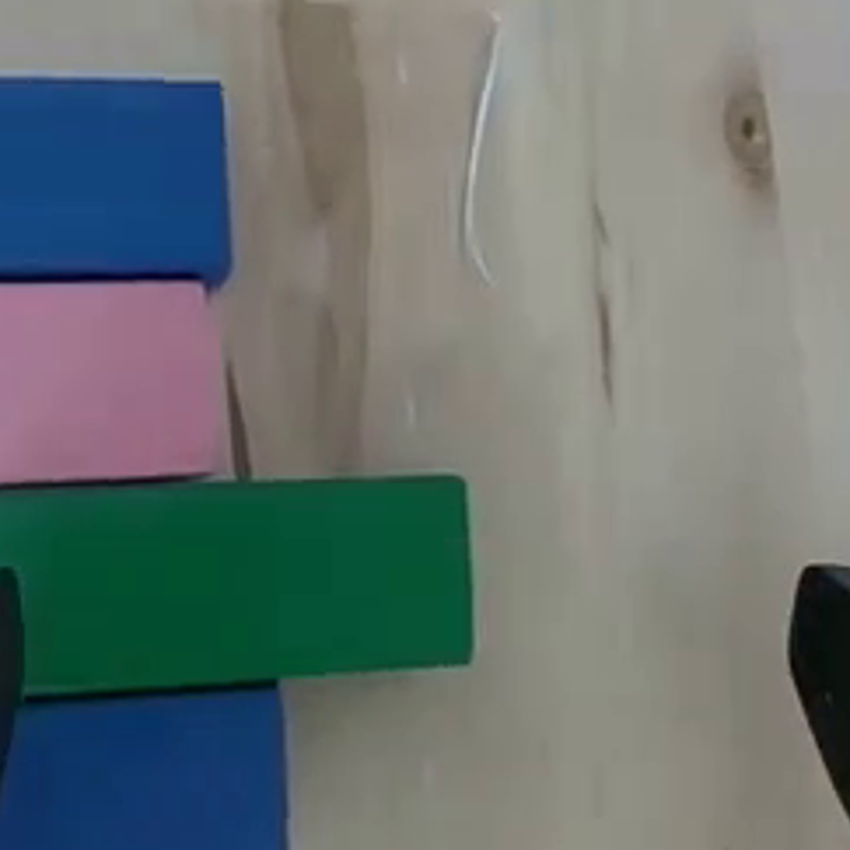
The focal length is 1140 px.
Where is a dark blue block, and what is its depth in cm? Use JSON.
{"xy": [141, 802], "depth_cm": 13.4}
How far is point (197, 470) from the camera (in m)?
0.14
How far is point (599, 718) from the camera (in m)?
0.16
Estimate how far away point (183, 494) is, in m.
0.14
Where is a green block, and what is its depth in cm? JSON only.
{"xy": [267, 578], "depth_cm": 13.9}
